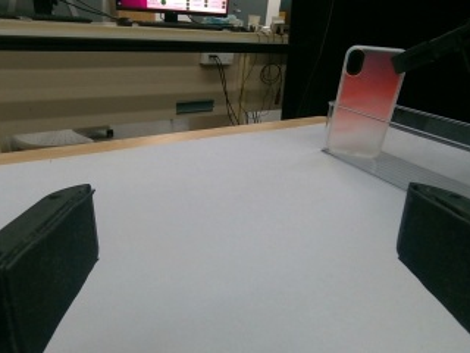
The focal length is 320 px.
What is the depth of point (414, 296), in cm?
22.4
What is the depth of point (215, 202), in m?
0.33
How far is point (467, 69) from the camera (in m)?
0.35
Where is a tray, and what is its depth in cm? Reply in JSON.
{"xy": [431, 147], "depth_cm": 40.5}
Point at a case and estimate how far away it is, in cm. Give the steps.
Location: (364, 103)
Endpoints: (352, 155), (379, 48)
Size in pixels = sqrt((379 - 352)^2 + (155 - 48)^2) = 110 px
Physical size: about 14.0 cm
Distance from the camera = focal length * physical size / size in pixels = 320 * 14.0 / 110 = 40.7 cm
